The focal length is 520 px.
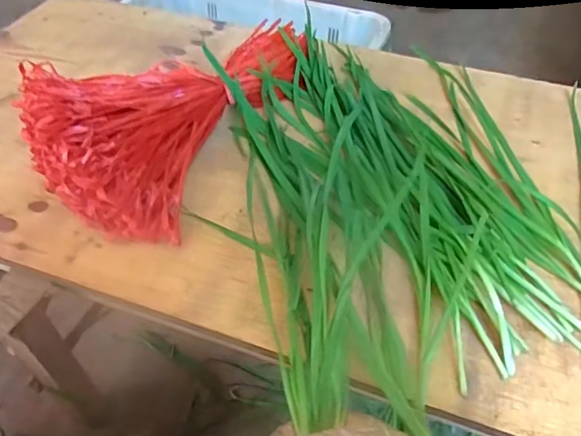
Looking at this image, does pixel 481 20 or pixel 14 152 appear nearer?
pixel 14 152

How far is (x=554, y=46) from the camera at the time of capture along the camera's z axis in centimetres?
198.7

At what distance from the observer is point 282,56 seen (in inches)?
23.03

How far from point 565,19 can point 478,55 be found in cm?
32.4

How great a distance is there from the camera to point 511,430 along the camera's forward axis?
0.346m

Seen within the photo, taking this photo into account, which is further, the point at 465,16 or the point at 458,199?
the point at 465,16

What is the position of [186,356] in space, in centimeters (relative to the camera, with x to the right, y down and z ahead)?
(-20.8, 27.8, 103.8)

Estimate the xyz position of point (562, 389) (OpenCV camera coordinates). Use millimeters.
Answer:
(192, 121, 366)

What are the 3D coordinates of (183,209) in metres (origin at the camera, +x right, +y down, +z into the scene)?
(-0.098, -0.008, 0.475)

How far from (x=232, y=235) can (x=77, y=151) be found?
0.151 metres

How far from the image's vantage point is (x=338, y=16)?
134.3 cm

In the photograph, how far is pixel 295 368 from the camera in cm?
33.6

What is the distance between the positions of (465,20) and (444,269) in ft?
6.433

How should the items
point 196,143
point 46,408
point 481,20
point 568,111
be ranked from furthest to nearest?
1. point 481,20
2. point 46,408
3. point 568,111
4. point 196,143

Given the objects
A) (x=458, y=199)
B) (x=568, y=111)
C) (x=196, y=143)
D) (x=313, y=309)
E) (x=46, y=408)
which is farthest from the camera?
(x=46, y=408)

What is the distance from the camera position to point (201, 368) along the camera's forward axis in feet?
3.354

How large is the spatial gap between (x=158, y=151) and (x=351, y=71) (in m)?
0.273

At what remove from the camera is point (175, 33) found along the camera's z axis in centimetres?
71.1

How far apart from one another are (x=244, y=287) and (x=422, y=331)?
14.5 centimetres

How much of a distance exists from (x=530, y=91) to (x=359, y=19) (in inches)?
30.94

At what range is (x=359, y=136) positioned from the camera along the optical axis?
0.520 metres

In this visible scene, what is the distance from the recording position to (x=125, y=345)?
3.424ft

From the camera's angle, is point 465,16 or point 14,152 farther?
point 465,16
